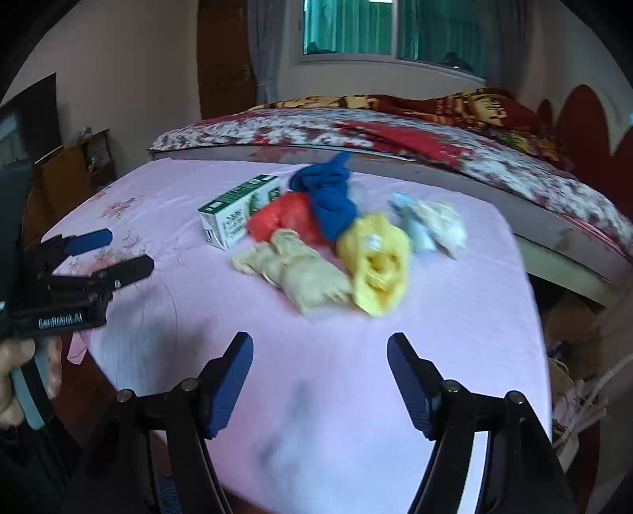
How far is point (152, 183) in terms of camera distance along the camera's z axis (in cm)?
52.2

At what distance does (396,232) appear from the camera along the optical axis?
22.9 centimetres

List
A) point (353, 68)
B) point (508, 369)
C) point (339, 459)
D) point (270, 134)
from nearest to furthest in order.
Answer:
point (339, 459) → point (508, 369) → point (270, 134) → point (353, 68)

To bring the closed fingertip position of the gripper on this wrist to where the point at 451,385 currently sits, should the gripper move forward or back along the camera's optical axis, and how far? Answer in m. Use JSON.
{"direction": "back", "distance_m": 0.057}

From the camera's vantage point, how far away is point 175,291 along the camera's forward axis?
23.8cm

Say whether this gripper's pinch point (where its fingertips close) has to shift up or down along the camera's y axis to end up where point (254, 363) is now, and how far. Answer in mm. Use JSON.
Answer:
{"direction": "down", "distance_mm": 35}

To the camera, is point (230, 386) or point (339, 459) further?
point (339, 459)

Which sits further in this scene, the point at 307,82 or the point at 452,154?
the point at 307,82

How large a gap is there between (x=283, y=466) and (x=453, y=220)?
0.903 ft

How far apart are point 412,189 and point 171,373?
18.59 inches

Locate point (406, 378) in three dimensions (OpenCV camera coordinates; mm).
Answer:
(36, 43, 88)

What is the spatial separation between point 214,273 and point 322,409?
189 millimetres

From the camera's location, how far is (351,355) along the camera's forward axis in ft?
0.60

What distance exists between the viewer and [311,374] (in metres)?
0.17

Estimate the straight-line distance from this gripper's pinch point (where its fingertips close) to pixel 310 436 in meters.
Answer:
0.07

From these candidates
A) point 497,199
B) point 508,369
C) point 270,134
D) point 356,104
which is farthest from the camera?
point 356,104

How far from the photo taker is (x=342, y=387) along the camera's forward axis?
0.16 m

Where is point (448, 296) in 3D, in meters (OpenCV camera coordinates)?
(0.133, 0.025, 0.225)

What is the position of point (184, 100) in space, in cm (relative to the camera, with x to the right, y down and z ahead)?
(-153.2, -197.0, 193.2)

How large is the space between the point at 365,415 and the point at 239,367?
0.343 ft

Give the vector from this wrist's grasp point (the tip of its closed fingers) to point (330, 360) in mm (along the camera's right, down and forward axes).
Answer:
(8, 32, 52)

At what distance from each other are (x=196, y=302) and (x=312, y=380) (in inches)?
5.67

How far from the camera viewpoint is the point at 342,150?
0.53 meters

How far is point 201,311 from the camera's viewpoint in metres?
0.22

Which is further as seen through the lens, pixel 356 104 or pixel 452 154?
pixel 356 104

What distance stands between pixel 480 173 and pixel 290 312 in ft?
1.67

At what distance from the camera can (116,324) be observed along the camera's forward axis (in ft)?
0.65
